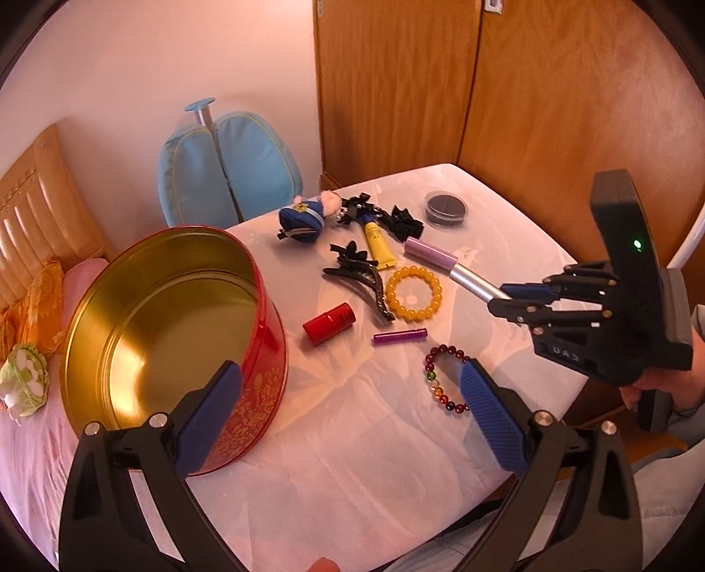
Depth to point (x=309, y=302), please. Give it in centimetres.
32.1 cm

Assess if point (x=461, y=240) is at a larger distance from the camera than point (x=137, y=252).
yes

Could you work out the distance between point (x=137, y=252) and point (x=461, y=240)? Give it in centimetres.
45.9 cm

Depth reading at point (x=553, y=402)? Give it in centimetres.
23.0 cm

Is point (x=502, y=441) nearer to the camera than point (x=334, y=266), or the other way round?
point (x=502, y=441)

